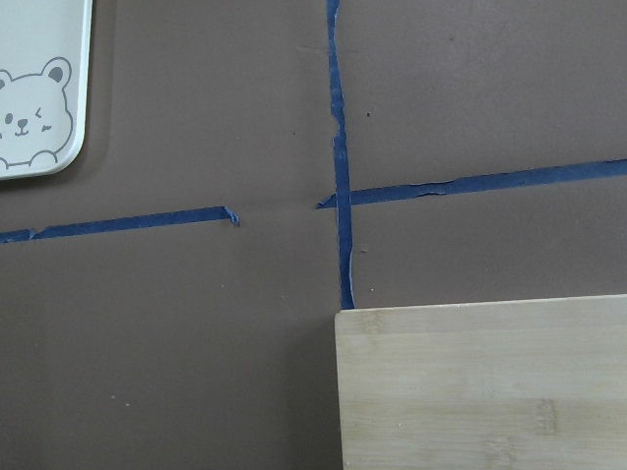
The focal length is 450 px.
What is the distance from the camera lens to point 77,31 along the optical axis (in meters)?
0.403

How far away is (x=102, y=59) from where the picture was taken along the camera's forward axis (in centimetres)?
39.4

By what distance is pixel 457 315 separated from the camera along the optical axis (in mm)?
270

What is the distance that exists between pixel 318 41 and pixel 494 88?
0.131 m

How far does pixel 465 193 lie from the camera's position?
0.292 metres

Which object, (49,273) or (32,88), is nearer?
(49,273)

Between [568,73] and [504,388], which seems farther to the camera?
[568,73]

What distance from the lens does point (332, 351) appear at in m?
0.301

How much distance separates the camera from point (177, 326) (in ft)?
1.104

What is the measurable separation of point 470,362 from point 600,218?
115mm

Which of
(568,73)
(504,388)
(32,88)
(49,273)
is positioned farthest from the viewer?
(32,88)

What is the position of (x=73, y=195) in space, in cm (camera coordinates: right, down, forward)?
(-20.1, -3.3, 38.1)

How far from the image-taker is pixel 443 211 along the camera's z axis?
29.4cm

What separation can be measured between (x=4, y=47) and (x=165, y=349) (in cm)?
33.2

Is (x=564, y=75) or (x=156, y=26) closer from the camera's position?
(x=564, y=75)

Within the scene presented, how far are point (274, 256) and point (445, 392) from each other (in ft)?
0.467

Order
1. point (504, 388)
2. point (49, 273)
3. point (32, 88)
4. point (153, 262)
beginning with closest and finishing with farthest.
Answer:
point (504, 388) < point (153, 262) < point (49, 273) < point (32, 88)

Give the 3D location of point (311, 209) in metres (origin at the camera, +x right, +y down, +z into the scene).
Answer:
(-0.001, -0.018, 0.320)

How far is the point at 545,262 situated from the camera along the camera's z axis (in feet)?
0.896

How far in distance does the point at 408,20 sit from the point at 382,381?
246 millimetres

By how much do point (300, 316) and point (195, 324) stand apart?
0.267ft

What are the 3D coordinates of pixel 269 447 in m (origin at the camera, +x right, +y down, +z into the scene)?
(-0.030, 0.142, 0.304)

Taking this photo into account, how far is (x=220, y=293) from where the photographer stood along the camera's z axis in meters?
0.330
